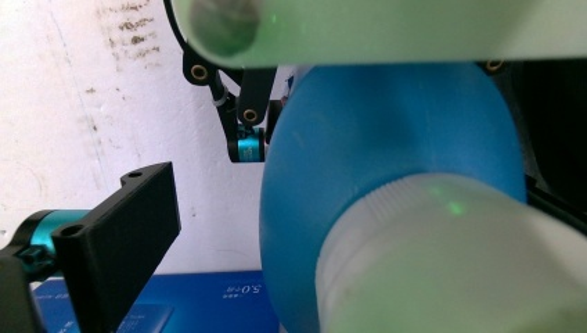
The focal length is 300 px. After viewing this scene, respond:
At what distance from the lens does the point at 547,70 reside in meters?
0.29

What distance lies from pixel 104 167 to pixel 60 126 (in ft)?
0.16

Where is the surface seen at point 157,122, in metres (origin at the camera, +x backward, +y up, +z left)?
(-0.260, 0.038, 0.119)

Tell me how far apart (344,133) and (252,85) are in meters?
0.05

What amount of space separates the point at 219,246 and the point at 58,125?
7.01 inches

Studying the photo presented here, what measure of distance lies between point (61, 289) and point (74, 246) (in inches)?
11.48

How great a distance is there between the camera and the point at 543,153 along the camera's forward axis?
31.8cm

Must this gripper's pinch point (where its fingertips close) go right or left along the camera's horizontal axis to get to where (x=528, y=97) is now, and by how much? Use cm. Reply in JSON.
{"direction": "right", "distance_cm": 23.8}

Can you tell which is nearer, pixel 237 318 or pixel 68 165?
pixel 237 318

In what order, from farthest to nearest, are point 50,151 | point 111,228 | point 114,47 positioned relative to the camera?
point 50,151, point 114,47, point 111,228

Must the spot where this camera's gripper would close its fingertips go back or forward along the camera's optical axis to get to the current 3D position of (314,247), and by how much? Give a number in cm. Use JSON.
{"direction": "back", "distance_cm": 6.1}

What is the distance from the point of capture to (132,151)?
26.8 cm

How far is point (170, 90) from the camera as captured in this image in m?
0.25

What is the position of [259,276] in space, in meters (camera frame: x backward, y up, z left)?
(-0.290, -0.106, 0.033)

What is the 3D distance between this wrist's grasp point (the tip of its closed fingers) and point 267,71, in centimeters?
4.7

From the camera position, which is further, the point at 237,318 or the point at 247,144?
the point at 237,318

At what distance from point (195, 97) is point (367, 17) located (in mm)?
243

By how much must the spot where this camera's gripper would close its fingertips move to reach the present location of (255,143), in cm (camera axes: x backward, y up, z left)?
(-0.2, 1.6, 2.4)

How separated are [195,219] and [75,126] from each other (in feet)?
0.43

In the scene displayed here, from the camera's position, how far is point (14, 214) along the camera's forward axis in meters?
0.28

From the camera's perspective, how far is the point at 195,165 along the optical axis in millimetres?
271

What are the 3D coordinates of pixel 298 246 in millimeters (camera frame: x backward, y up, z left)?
(-55, -15, -1)

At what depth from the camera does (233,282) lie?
0.29 metres

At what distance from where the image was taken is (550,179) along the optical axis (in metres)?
0.33

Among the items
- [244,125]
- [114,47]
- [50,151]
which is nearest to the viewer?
[244,125]

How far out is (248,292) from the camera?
271mm

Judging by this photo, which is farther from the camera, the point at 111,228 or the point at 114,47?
the point at 114,47
